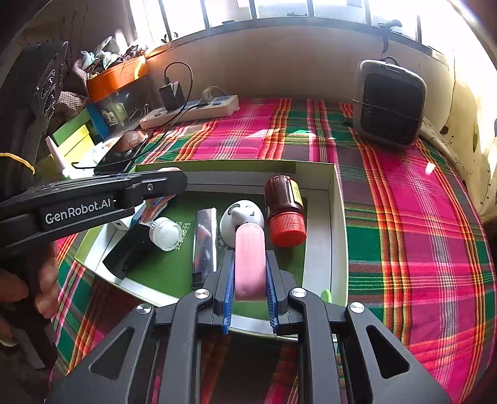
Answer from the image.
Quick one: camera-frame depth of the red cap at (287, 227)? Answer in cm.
I'd say 13.2 centimetres.
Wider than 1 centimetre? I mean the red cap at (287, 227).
Yes.
